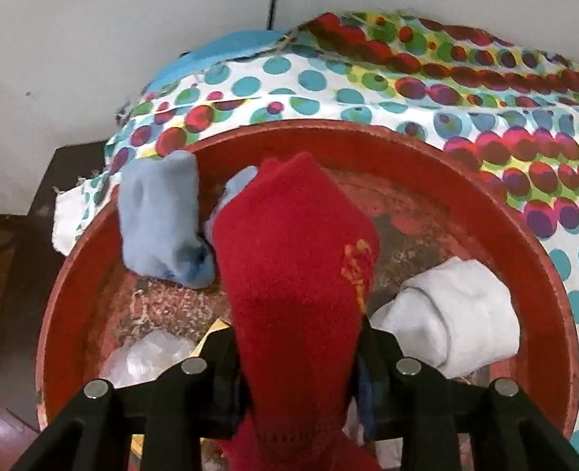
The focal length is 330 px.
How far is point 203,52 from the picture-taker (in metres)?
0.269

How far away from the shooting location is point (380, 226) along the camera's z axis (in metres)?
0.209

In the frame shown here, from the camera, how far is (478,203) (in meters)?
0.174

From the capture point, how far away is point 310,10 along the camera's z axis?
27.5 centimetres

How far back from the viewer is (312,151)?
0.220 metres

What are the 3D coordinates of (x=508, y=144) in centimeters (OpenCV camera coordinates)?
(17.8, -7.1, 21.9)

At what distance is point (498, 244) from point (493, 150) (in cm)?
9.3

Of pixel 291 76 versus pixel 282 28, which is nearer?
pixel 291 76

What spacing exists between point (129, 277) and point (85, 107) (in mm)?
379

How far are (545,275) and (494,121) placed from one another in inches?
5.76

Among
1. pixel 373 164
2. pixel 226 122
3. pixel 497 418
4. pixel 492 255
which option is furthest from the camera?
pixel 226 122

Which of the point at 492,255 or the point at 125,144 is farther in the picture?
the point at 125,144

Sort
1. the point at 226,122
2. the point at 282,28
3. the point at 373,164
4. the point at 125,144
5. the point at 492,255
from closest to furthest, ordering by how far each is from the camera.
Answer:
the point at 492,255
the point at 373,164
the point at 226,122
the point at 125,144
the point at 282,28

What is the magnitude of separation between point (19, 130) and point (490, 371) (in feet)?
2.658

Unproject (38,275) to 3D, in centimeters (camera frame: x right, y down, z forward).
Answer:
(-39.7, 7.0, 40.9)

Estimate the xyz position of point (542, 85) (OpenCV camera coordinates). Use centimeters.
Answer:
(26.2, -15.1, 24.1)

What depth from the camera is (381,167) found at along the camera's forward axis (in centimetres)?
21.1

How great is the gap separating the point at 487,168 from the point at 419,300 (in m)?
0.138

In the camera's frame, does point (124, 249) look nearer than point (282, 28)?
Yes

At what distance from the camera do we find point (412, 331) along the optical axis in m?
0.138

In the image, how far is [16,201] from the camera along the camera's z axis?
0.834m

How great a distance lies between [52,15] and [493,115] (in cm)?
50.9

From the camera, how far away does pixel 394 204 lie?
8.38 inches
